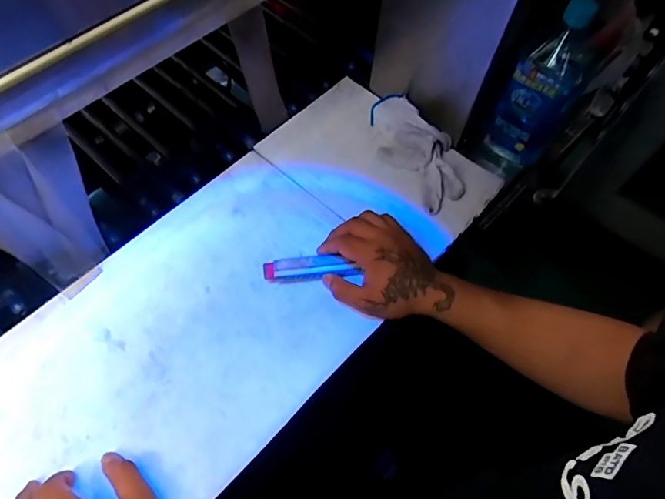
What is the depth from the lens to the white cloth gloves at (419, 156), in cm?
62.2
